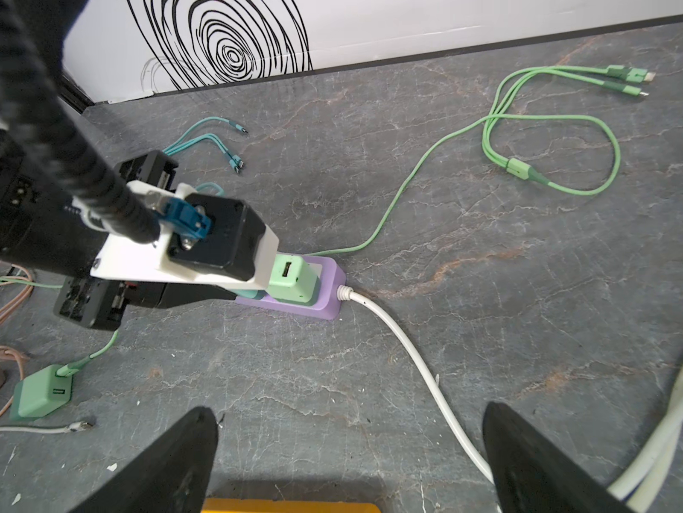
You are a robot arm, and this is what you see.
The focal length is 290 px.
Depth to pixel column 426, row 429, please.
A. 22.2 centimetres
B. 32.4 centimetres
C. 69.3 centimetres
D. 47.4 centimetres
A

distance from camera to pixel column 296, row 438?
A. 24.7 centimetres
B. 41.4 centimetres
A

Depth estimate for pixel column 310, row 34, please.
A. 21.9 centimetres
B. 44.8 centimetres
B

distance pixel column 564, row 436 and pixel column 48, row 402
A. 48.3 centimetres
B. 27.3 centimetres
A

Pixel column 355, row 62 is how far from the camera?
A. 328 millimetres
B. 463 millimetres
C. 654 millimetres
B

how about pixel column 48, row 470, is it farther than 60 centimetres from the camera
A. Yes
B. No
B

